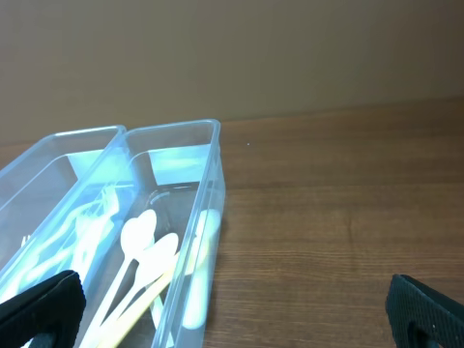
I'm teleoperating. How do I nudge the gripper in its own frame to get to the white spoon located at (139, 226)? 11.7 cm left, 14.5 cm down and 24.5 cm forward
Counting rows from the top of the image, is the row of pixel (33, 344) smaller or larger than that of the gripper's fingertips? larger
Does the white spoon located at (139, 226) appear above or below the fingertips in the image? above
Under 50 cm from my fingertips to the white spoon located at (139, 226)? yes
